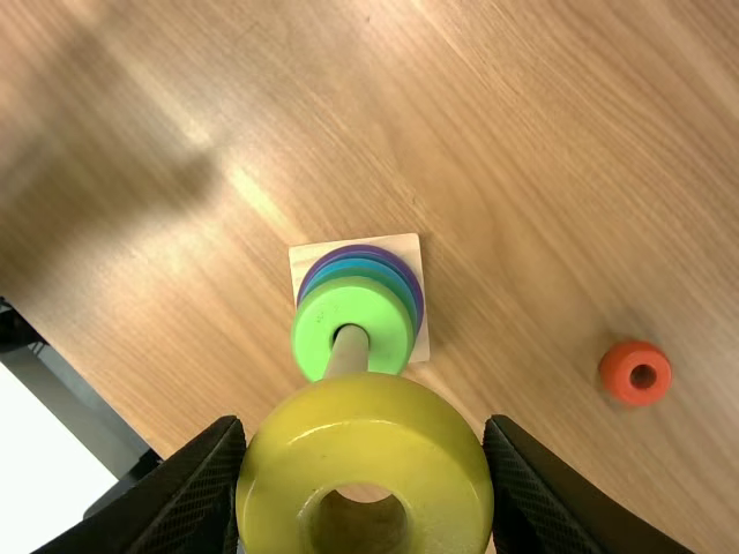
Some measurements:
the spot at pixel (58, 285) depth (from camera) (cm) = 30.9
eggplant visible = NO.
